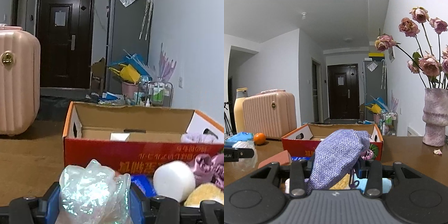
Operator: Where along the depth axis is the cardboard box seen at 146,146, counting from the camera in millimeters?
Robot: Around 357 mm.
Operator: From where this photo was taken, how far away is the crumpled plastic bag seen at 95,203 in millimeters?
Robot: Around 128 mm.
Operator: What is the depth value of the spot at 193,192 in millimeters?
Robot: Around 264 mm.
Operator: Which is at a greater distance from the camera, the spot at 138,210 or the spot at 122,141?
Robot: The spot at 122,141.
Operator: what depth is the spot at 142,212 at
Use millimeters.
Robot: Around 101 mm.
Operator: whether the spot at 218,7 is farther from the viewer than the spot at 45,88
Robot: Nope.
